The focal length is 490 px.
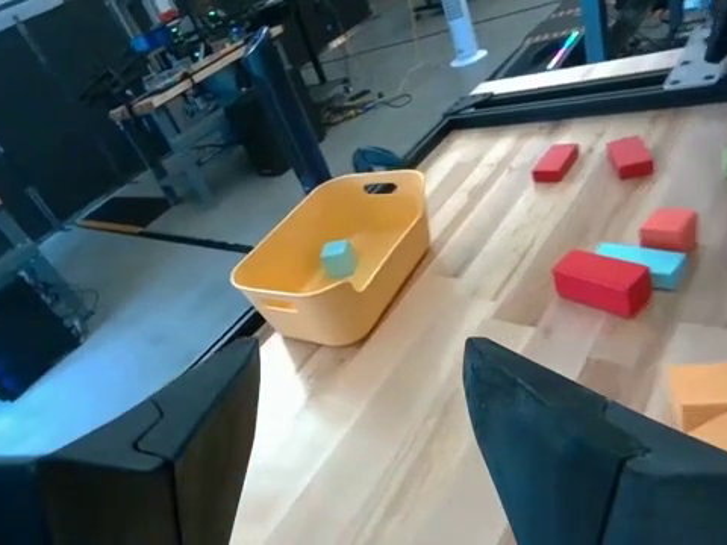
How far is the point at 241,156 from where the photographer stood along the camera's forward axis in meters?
4.220

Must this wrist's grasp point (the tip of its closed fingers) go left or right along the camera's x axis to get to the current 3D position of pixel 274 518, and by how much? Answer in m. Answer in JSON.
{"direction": "left", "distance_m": 0.064}

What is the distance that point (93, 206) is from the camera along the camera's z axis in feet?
13.858

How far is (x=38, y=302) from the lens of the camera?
234.1cm

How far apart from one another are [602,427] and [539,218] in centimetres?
47.5

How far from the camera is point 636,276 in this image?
365 mm

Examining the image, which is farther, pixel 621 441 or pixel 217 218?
pixel 217 218

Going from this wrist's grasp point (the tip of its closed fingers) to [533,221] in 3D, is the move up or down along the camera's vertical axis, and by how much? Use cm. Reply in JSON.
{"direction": "up", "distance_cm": 7.1}

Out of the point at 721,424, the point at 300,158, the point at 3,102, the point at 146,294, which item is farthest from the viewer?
the point at 3,102

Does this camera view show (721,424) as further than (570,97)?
No

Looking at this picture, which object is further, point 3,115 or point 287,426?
point 3,115

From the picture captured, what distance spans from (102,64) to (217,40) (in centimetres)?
130.8

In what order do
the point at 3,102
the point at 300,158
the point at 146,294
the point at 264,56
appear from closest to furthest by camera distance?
1. the point at 264,56
2. the point at 300,158
3. the point at 146,294
4. the point at 3,102

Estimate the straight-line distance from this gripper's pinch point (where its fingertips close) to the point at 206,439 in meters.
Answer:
0.048

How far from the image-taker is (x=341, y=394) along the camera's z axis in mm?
415

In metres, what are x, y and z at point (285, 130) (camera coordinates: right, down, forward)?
(-0.324, -0.583, 2.009)

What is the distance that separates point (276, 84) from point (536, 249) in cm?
167.7

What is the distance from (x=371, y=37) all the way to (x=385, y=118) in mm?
2391

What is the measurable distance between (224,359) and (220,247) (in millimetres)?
2900

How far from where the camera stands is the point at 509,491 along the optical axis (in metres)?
0.089

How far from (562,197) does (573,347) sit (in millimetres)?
215

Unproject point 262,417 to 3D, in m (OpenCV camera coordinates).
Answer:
(-0.089, 0.128, 0.426)

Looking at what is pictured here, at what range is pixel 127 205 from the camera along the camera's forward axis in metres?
4.248

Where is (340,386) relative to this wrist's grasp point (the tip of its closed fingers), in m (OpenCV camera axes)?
(-0.022, 0.079, 0.313)

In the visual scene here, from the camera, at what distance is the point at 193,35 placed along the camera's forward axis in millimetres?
3484

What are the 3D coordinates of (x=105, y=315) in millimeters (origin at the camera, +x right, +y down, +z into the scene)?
(-1458, 244, 2649)

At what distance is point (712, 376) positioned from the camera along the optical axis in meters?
0.286
